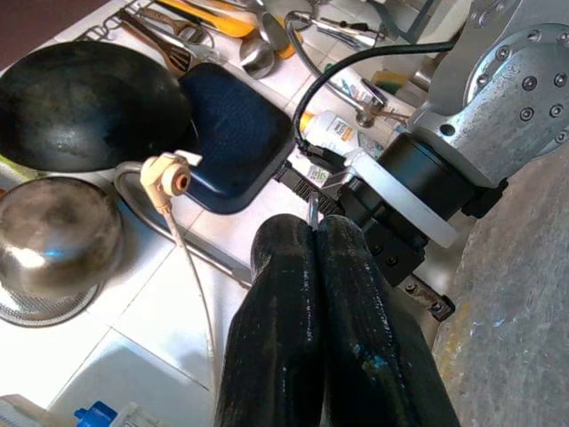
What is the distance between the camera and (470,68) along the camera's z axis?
0.146 meters

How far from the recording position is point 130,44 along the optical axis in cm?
73.8

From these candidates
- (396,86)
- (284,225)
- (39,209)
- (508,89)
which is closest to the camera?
(284,225)

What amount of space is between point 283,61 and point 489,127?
29.99 inches

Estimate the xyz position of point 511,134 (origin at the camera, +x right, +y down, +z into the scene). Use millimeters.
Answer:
(97, -36, 152)

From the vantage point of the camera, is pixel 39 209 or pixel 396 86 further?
pixel 396 86

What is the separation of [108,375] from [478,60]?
23.18 inches

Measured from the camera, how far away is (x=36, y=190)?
1.598 ft

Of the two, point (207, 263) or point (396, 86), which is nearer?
point (207, 263)

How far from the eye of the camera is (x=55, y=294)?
48.1 cm

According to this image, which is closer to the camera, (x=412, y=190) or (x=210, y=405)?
(x=412, y=190)

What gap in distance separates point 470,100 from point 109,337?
574 millimetres

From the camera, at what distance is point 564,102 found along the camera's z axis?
141 millimetres

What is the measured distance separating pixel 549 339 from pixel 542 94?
100mm

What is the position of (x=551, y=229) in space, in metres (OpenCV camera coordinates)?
(0.131, 0.006, 0.175)

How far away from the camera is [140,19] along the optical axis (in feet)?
2.508

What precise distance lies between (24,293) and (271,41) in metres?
0.664

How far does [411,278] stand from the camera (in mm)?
203

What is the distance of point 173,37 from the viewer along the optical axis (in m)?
0.735

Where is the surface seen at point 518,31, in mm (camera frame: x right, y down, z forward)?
(90, -72, 136)

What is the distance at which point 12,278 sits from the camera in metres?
0.462

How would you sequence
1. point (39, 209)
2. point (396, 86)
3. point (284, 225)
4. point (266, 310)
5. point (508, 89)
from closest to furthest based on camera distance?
1. point (266, 310)
2. point (284, 225)
3. point (508, 89)
4. point (39, 209)
5. point (396, 86)

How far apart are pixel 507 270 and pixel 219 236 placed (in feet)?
1.677
